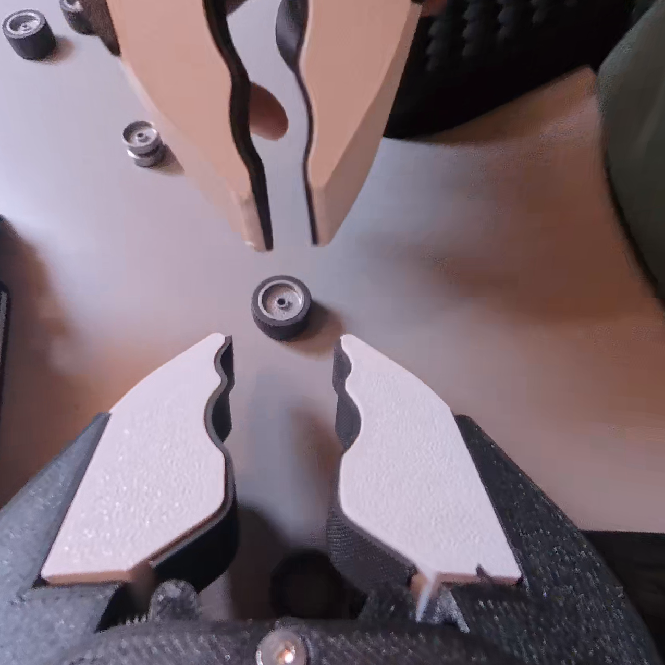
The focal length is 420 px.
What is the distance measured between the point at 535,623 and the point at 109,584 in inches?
2.37

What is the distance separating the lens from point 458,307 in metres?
0.181

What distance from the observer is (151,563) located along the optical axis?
2.28 inches

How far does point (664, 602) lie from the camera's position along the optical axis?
0.121 meters

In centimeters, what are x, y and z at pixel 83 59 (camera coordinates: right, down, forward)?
(-13.9, -15.0, 23.2)

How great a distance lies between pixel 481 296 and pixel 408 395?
9.7 cm

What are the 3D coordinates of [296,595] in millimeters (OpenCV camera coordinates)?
(-12, 85, 127)

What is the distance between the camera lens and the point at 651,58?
0.697 ft

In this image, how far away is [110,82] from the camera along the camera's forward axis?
0.740 feet

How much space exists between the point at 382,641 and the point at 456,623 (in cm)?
1.4

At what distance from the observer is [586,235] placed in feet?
0.664

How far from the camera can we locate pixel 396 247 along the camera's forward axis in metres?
0.192

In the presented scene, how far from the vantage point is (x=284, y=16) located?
0.237 metres

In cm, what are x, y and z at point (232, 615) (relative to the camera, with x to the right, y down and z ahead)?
(-3.2, 9.1, 12.3)

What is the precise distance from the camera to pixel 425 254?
192 millimetres
